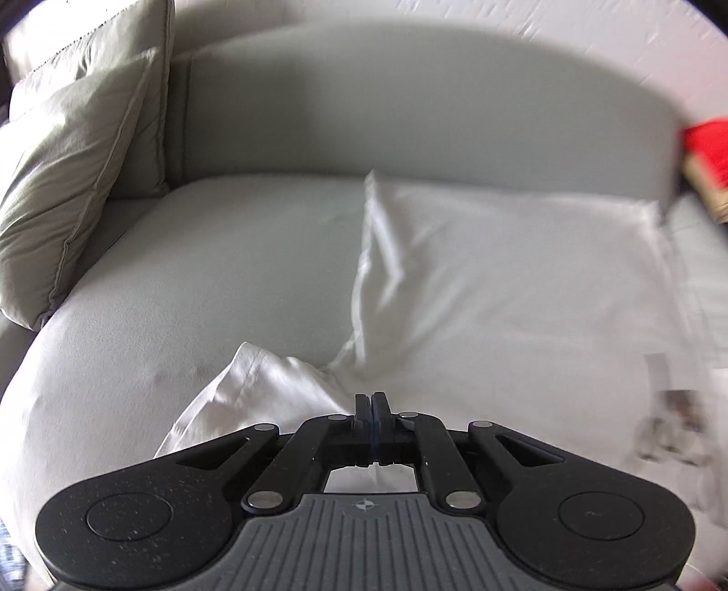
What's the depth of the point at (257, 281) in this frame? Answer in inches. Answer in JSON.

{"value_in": 12.1}

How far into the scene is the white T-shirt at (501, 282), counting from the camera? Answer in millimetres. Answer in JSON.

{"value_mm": 299}

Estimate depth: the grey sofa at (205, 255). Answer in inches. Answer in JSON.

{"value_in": 13.5}

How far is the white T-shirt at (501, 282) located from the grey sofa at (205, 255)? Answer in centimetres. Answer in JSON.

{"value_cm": 31.1}

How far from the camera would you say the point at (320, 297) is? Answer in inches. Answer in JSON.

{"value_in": 11.4}

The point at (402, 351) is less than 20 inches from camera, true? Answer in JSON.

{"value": true}

